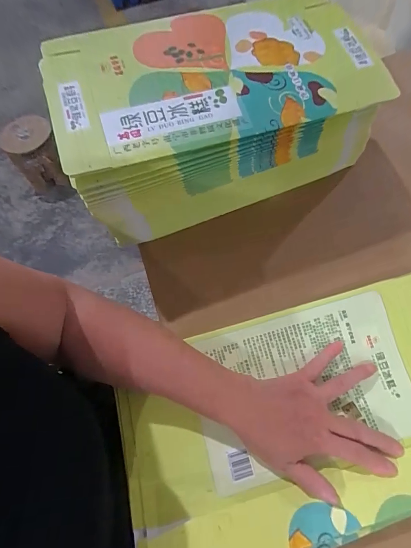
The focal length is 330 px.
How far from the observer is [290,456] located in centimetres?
30.9

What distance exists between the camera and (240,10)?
0.425 meters

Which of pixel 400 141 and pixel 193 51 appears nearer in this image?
pixel 193 51

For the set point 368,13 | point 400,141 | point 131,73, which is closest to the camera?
point 131,73

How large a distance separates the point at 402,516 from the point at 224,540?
0.570 ft

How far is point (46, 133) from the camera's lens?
1.270 metres

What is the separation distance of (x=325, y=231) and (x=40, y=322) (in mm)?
400

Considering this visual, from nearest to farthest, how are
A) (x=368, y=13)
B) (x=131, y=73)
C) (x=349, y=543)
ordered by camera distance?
(x=349, y=543)
(x=131, y=73)
(x=368, y=13)

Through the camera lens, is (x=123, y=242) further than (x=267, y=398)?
Yes

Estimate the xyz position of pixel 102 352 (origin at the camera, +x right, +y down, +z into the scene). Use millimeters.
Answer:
(-103, 80, 334)

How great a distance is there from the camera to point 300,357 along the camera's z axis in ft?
1.221

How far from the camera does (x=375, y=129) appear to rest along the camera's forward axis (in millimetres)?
714

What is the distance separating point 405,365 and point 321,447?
14.2cm

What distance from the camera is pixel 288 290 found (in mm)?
432

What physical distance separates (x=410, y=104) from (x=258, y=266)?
569mm

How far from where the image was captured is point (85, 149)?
333mm

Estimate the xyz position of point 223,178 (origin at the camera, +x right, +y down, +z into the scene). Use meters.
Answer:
(0.023, -0.118, 0.407)

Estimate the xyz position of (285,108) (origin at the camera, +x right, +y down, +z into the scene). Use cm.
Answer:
(8.8, -18.1, 35.7)

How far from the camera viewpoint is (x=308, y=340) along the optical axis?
374 millimetres

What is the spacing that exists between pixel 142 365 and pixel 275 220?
0.270 m

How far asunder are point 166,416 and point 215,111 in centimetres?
34.0

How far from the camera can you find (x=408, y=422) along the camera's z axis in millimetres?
337

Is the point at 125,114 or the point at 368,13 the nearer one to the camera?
the point at 125,114
